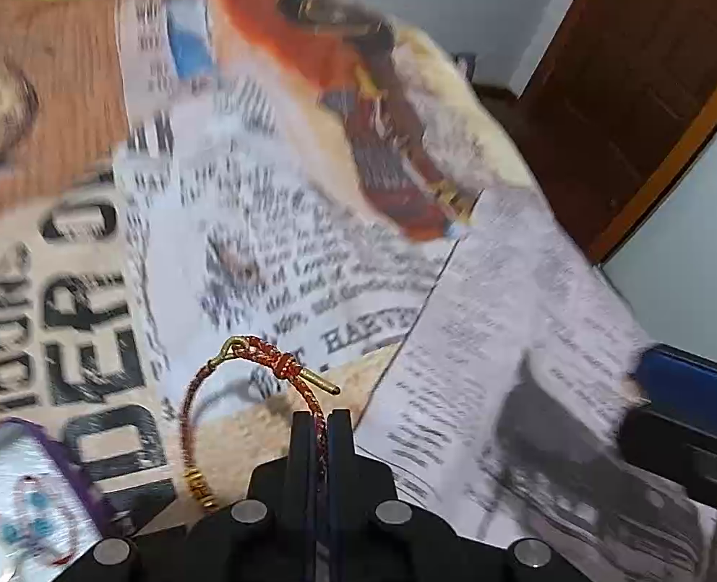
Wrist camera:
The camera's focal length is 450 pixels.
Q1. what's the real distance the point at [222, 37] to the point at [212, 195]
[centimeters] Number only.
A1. 34.7

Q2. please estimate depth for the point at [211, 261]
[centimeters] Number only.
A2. 20.2

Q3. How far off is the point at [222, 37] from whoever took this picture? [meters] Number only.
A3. 0.455

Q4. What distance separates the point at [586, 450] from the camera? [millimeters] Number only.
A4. 197

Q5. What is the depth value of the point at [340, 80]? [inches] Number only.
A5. 17.1

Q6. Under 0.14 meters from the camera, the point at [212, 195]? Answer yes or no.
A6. no

